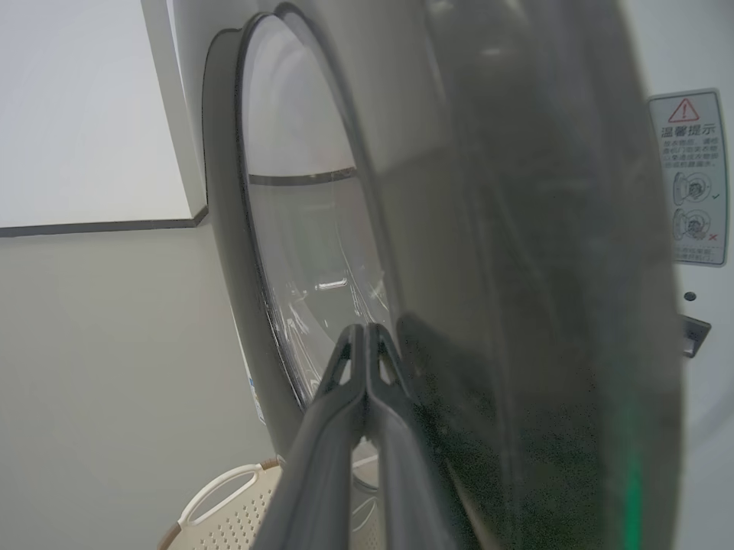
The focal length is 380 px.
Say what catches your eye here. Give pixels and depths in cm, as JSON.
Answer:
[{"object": "warning sticker", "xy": [696, 176], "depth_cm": 14.9}]

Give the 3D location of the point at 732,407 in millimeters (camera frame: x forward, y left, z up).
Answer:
(160, -156, -57)

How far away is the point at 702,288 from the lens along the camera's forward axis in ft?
0.533

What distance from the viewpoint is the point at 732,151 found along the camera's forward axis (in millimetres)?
136

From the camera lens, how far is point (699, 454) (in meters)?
0.176

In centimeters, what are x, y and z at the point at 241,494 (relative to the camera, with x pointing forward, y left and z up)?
(45.7, 15.5, -27.2)

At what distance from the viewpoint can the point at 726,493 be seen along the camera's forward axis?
0.171m

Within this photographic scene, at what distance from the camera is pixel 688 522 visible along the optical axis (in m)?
0.189

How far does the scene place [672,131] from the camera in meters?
0.149

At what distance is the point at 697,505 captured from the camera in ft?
0.600

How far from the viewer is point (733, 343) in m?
0.155
